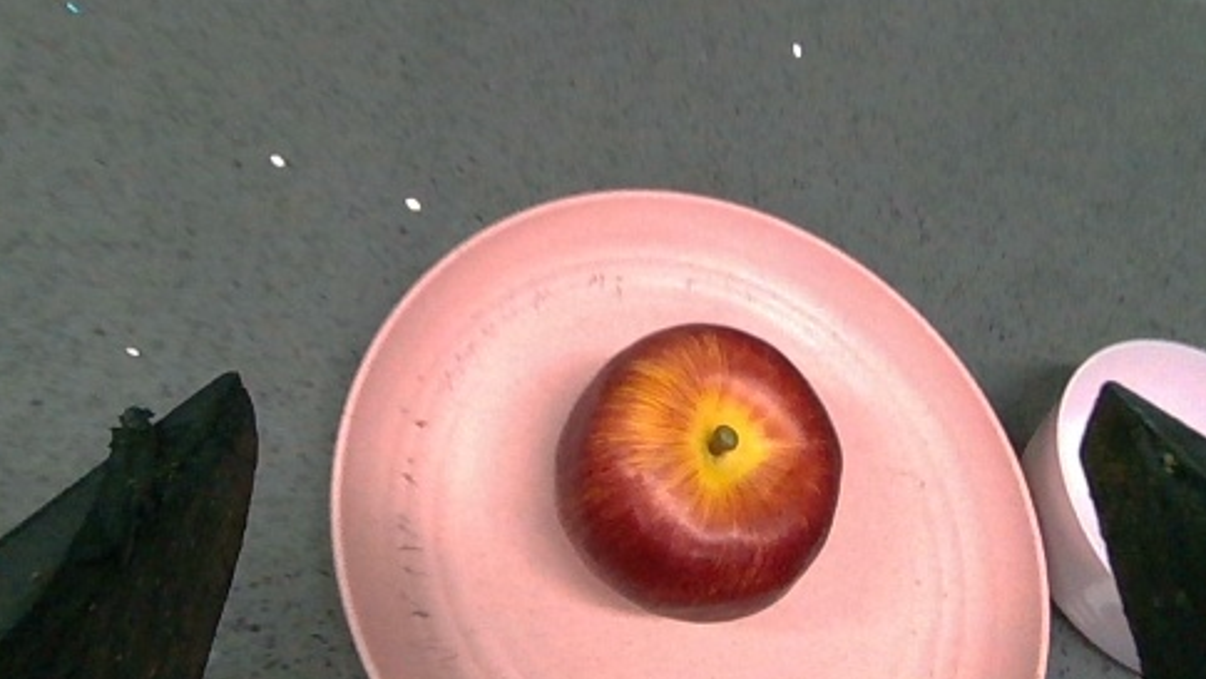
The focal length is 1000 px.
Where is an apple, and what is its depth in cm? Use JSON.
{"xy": [699, 448], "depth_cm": 25.7}
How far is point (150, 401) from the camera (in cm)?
30.6
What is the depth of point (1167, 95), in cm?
53.5
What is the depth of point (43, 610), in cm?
6.8
